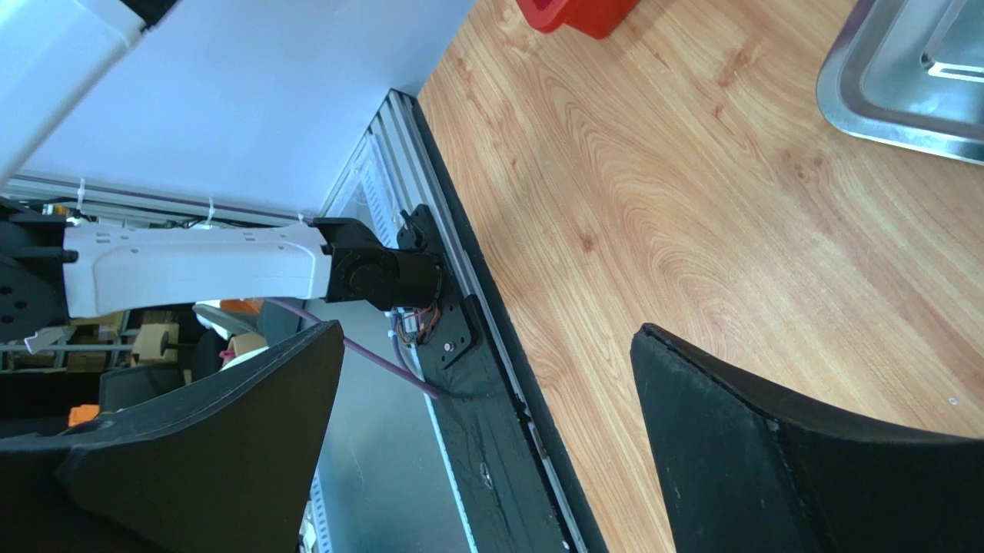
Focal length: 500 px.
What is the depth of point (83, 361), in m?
3.965
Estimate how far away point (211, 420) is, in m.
0.081
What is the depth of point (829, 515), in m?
0.063
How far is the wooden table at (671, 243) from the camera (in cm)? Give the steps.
Actual span ≈ 31.9 cm
Edges: (509, 312), (899, 148)
Apparent span = √((899 − 509)² + (312 − 148)²) = 423 px
Depth = focal length × actual span / apparent span = 500 × 31.9 / 423 = 37.7 cm
